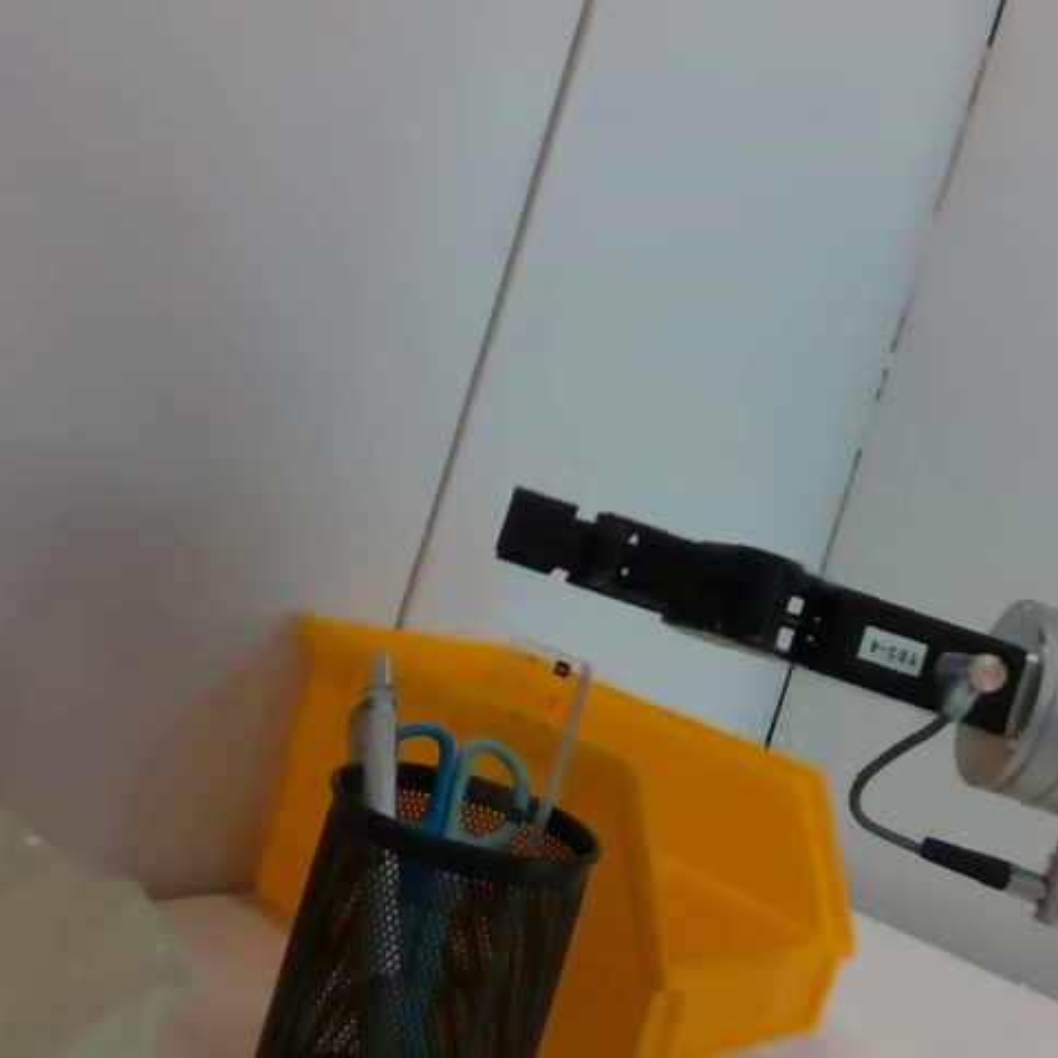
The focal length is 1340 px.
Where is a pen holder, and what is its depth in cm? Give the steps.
Location: (428, 942)
Edge pixels: (303, 900), (560, 971)
Span in the image = √((560 − 303)² + (971 − 900)²) = 267 px
Actual span ≈ 7.6 cm
Depth = focal length × actual span ÷ span in the image = 1340 × 7.6 ÷ 267 = 38.1 cm
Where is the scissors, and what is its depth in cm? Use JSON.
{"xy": [457, 772], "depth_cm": 41.2}
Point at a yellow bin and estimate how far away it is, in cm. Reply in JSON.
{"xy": [713, 937], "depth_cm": 55.9}
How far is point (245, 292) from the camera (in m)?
0.498
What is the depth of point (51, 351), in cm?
44.9
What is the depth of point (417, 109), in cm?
53.6
